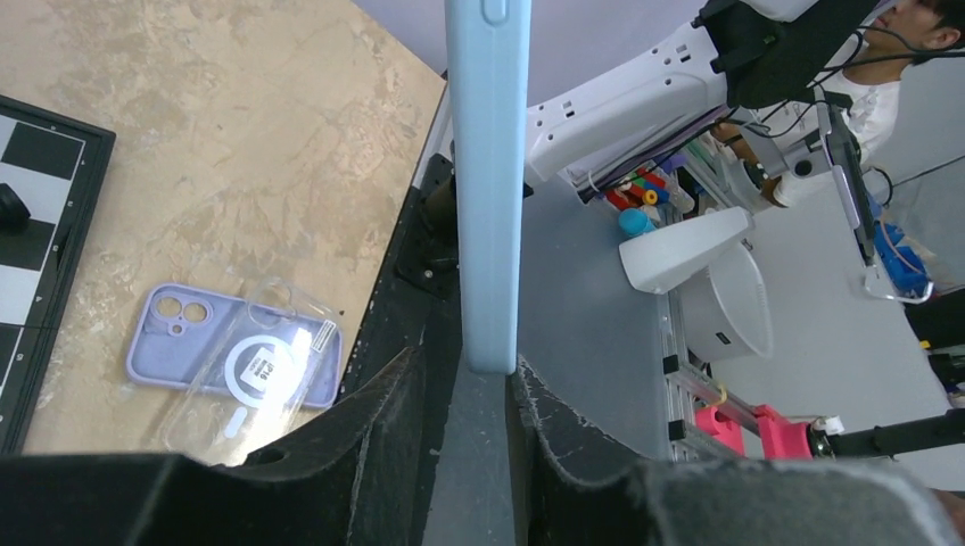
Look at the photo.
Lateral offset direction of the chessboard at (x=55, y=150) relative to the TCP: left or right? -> Left
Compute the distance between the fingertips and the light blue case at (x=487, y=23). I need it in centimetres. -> 9.8 cm
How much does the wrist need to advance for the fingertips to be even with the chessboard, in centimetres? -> 20.9 cm
